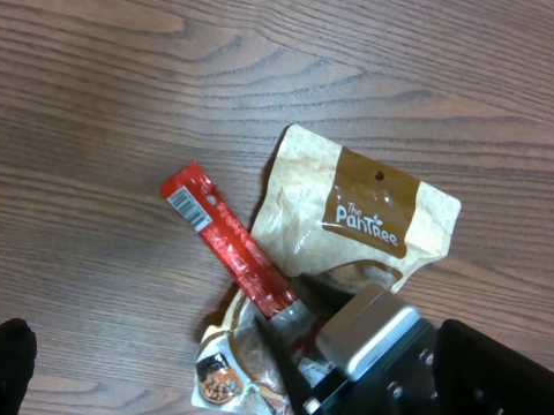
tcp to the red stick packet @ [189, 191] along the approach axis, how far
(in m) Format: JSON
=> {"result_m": 0.177}
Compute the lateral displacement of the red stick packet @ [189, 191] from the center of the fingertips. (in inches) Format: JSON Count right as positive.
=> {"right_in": -1.1}
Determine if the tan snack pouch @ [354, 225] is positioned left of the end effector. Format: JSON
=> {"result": false}
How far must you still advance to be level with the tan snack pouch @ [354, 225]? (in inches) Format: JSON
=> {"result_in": 6.5}
